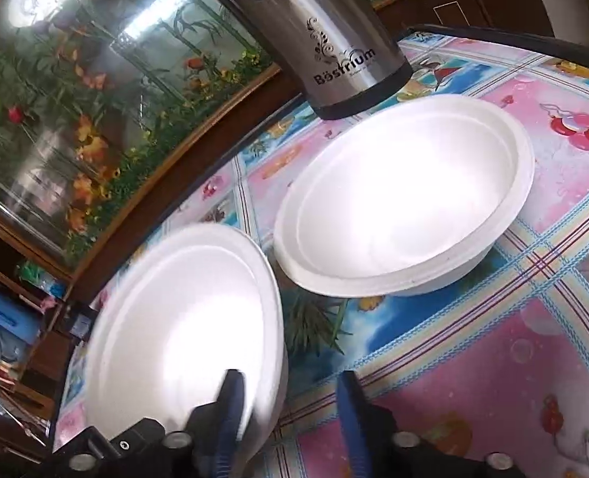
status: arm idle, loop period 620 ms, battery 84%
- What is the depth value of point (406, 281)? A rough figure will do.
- 10 centimeters
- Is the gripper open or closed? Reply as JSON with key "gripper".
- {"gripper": "open"}
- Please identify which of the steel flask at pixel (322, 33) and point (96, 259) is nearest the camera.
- the steel flask at pixel (322, 33)
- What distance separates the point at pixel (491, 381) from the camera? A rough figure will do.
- 10 centimeters
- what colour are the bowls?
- White
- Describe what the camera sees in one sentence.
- Two empty round bowls and a metal cylindrical container sit on a colourful patterned tablecloth, with dark gripper fingers at the bottom edge and a glossy floral panel behind.
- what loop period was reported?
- 620 ms
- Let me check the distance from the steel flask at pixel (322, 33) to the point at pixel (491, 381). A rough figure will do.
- 30 centimeters
